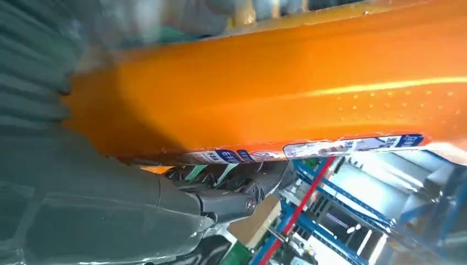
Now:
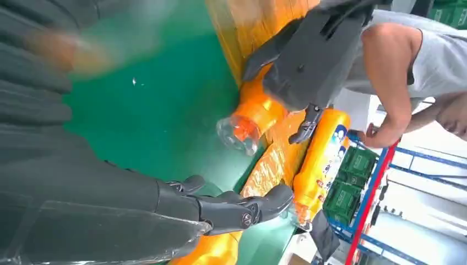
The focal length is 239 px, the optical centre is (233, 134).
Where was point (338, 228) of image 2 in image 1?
[303, 171]
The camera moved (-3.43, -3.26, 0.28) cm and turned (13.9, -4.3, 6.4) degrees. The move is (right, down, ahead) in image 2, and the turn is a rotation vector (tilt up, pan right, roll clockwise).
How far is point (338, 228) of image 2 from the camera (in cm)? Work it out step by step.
Same point in image 1: (303, 171)
Lens distortion: small
Without the rotation = (303, 171) rotated by (-13.9, 4.3, -6.4) degrees = (336, 226)
Disparity in x = 336 - 338 = -2 px, too small to triangulate
Depth ~ 272.0 cm
